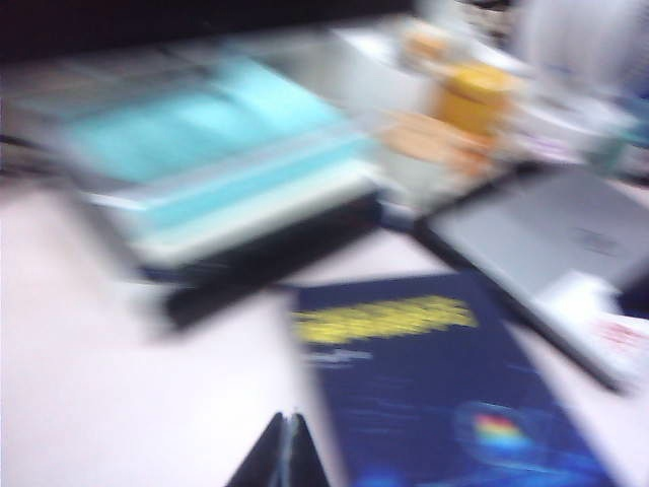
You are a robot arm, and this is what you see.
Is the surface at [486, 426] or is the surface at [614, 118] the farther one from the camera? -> The surface at [614, 118].
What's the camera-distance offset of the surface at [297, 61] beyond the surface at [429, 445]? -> About 33.4 centimeters.
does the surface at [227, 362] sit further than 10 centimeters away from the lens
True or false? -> True.
